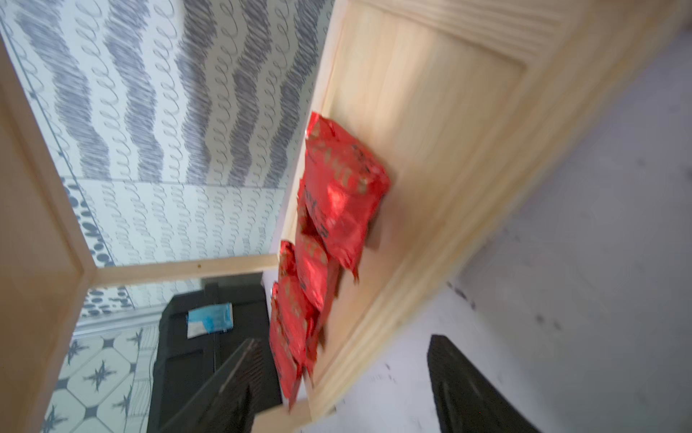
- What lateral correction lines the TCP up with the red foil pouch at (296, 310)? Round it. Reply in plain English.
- About 3 cm to the left, I think.
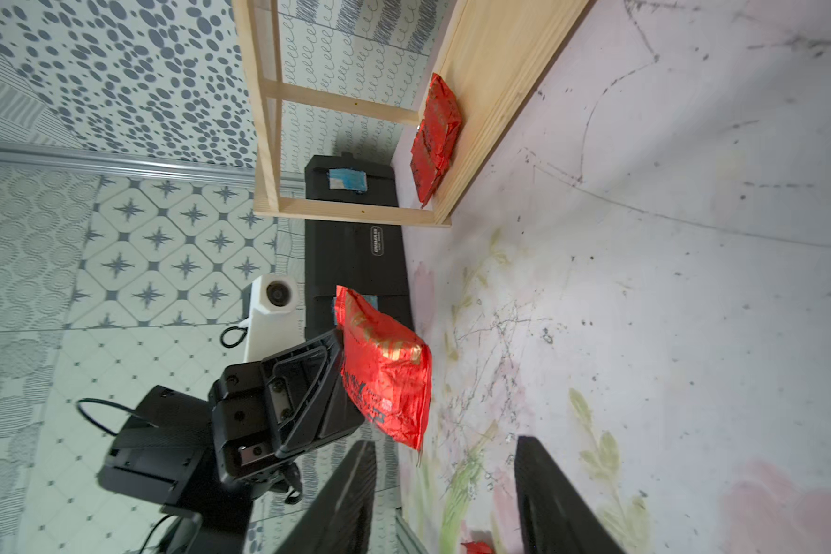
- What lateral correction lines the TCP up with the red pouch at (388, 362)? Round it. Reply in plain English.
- About 3 cm to the left, I think.
